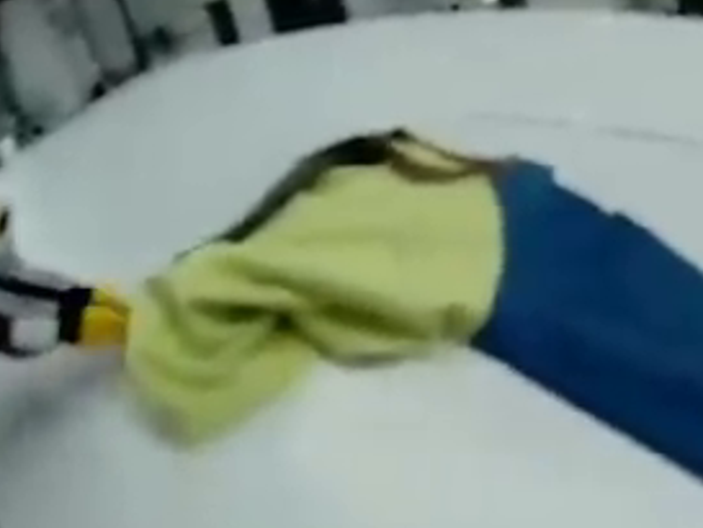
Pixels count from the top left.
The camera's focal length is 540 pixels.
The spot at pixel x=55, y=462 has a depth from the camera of 30.6 cm.
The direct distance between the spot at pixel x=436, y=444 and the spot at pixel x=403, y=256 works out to 14.7 cm.
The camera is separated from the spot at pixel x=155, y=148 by 83.8 cm.
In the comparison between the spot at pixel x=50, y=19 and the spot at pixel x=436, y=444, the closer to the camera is the spot at pixel x=436, y=444.
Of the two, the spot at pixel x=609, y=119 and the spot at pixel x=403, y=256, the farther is the spot at pixel x=609, y=119.
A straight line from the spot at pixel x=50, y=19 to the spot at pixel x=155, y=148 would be 531.4 cm long.
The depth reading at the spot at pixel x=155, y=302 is 31.8 cm.
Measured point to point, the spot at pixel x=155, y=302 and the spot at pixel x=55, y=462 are 13.1 cm apart.
